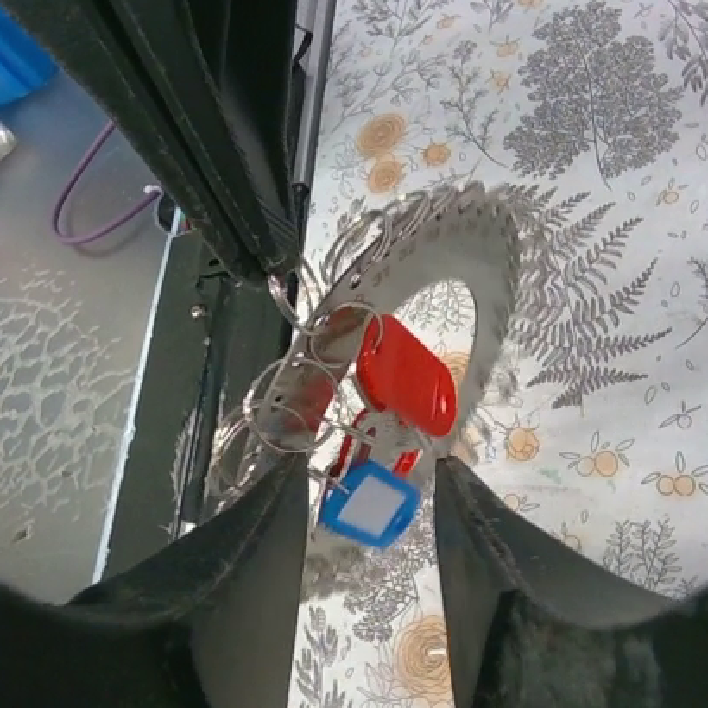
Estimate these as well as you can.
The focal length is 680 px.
Under 2 inches from my fingertips to the red key near x=404, y=380?
Yes.
